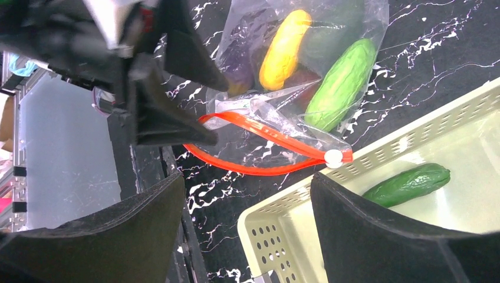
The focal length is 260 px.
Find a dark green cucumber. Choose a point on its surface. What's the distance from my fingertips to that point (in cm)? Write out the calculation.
Where the fingertips would meet: at (247, 176), depth ≈ 14.9 cm
Dark green cucumber: at (419, 181), depth ≈ 24.6 cm
Forward = object depth - fingertip depth = 24.6 - 14.9 = 9.7 cm
Right of the fingertips ≈ 16.6 cm
Down from the fingertips ≈ 1.7 cm
Total distance = √(forward² + right² + down²) = √(9.7² + 16.6² + 1.7²) = 19.3 cm
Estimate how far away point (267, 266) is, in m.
0.268
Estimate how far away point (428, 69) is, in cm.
28.9
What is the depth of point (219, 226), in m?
0.383
